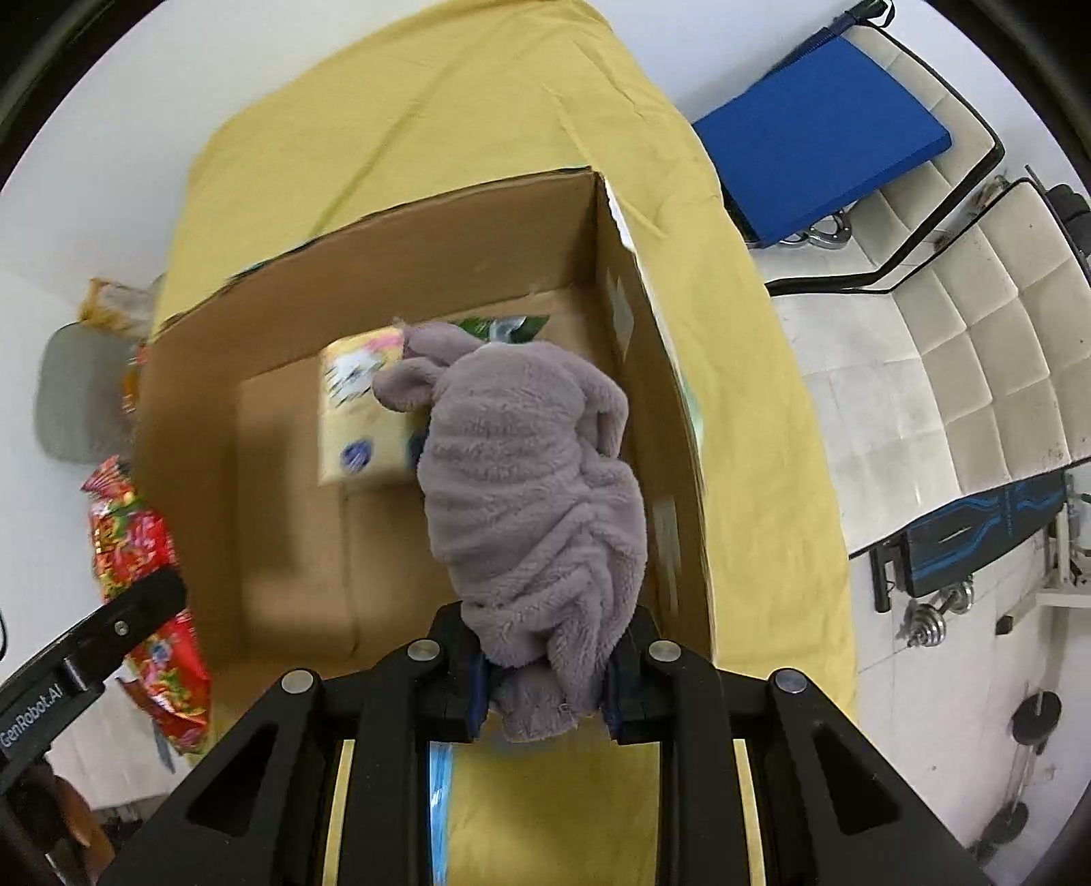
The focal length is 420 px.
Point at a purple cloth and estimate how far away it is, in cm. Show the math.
Position in the image: (532, 499)
Endpoints: (431, 550), (634, 477)
Size in pixels = √((634 - 431)² + (550 - 477)²) = 216 px
Physical size ≈ 4.6 cm
Distance = focal length × physical size / size in pixels = 420 × 4.6 / 216 = 8.9 cm
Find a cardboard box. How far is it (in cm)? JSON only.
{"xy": [297, 570], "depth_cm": 26.4}
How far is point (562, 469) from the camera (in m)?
0.086
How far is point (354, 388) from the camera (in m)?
0.236
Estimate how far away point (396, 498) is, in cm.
26.4
